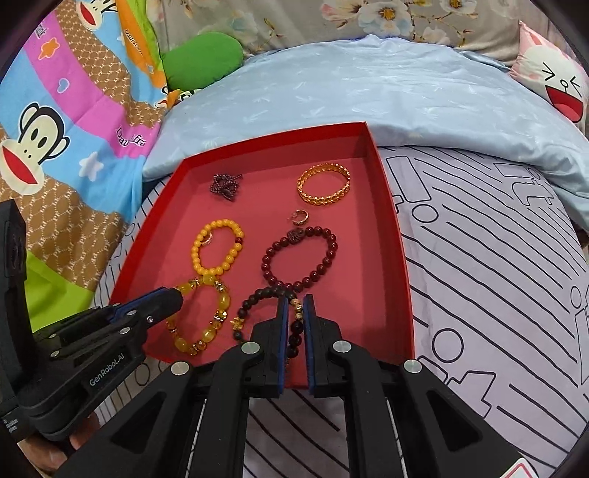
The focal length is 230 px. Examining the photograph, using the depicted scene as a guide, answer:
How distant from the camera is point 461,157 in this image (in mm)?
213

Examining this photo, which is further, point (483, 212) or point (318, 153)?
point (318, 153)

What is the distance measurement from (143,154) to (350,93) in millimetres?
400

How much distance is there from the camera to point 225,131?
12.12 inches

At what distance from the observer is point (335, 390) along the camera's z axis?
0.067 metres

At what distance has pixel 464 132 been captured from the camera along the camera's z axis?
0.647 feet

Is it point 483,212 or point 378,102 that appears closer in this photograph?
point 483,212

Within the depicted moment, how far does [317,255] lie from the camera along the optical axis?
0.190 m

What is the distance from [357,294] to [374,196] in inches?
3.83

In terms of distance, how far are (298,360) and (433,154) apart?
26.8 cm

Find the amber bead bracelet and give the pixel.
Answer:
[206,316]

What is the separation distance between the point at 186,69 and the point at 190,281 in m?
0.855

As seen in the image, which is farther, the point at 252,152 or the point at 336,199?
the point at 252,152

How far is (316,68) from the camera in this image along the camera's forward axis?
1.431 feet

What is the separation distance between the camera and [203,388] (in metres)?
0.063

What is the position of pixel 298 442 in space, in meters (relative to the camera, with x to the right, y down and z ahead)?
(0.002, 0.130, 0.111)

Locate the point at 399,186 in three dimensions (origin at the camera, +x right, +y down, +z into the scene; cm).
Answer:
(10.6, -6.3, 21.1)

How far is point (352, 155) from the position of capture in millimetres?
245
